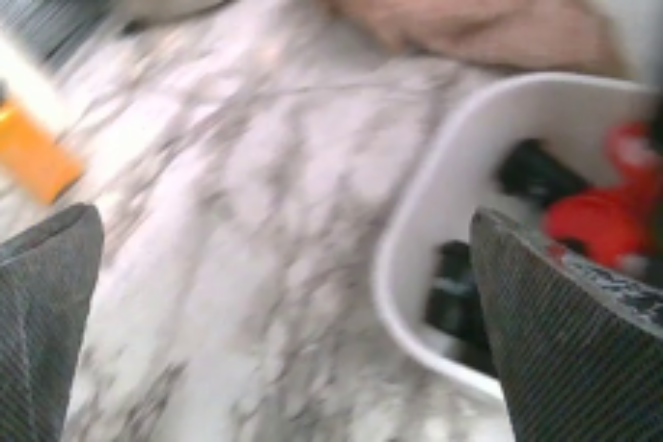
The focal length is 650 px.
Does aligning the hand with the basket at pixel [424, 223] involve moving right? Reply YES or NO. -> YES
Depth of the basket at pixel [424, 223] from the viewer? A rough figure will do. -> That's 32 cm.
